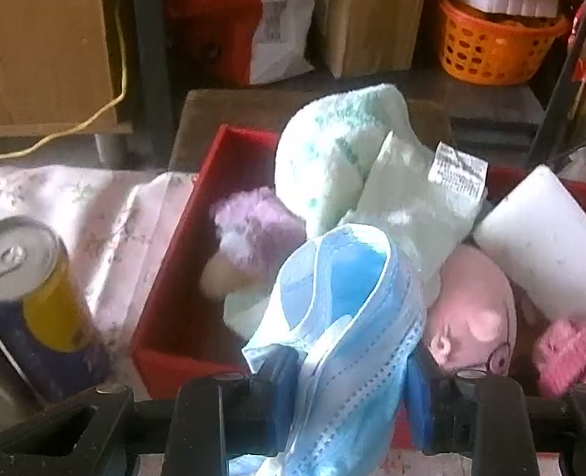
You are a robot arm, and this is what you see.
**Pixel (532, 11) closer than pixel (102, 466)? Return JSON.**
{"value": false}

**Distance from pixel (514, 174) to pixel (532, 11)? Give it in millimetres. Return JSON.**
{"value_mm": 500}

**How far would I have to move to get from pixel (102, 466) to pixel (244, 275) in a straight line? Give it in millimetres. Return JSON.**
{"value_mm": 235}

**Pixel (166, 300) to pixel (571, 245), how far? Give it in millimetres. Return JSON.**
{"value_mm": 230}

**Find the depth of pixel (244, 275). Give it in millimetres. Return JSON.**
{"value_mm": 305}

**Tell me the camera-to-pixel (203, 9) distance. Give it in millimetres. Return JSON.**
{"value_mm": 611}

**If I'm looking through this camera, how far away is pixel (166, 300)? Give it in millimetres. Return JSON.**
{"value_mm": 290}

